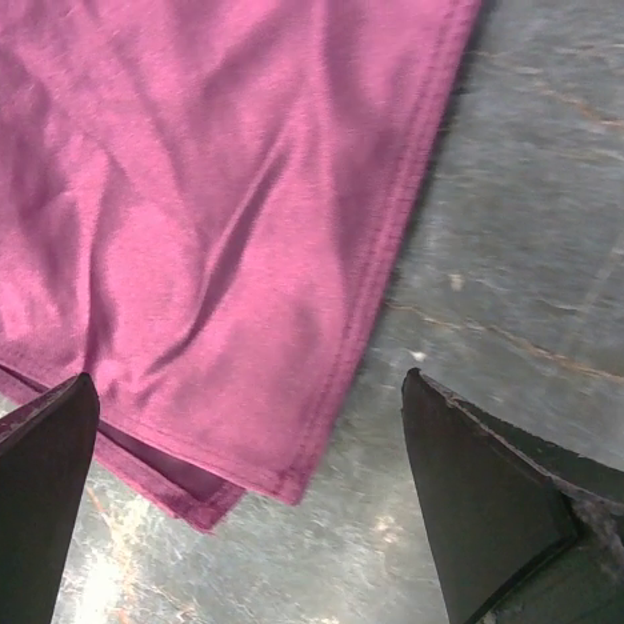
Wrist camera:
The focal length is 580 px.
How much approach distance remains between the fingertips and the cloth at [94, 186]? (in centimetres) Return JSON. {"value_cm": 8.1}
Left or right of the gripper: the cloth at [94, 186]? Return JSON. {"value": "left"}
